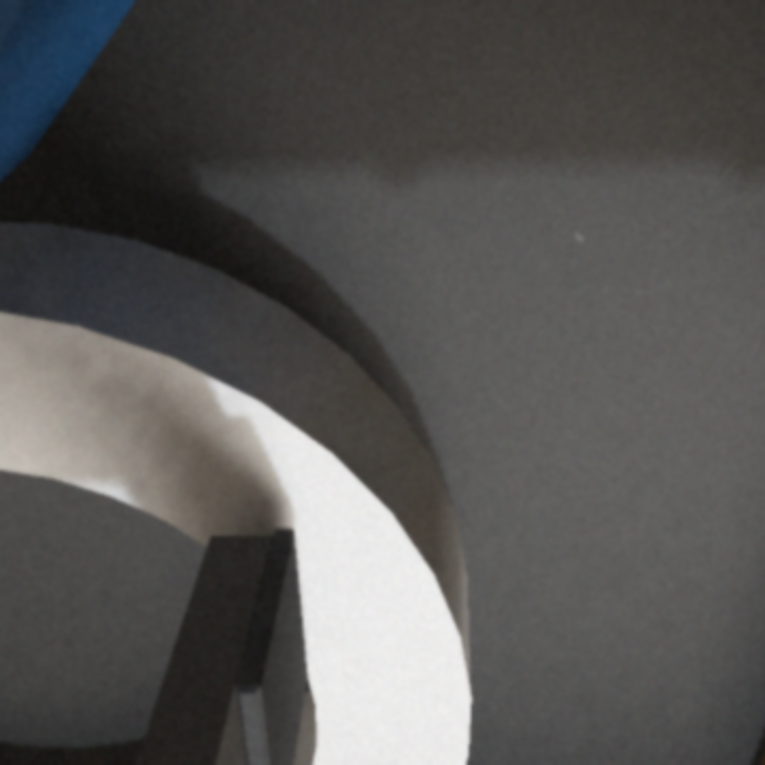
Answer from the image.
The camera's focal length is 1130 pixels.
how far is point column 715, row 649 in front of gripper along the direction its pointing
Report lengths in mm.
Still 27 mm.

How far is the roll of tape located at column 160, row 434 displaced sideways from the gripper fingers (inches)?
I'd say 2.2 in left.

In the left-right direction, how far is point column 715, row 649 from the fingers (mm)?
14 mm right.

